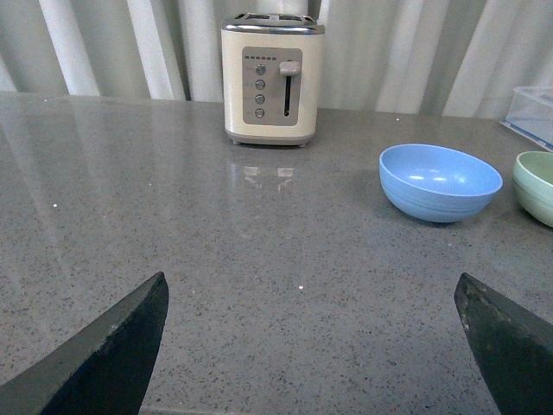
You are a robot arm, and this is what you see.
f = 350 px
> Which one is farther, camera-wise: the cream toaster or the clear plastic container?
the clear plastic container
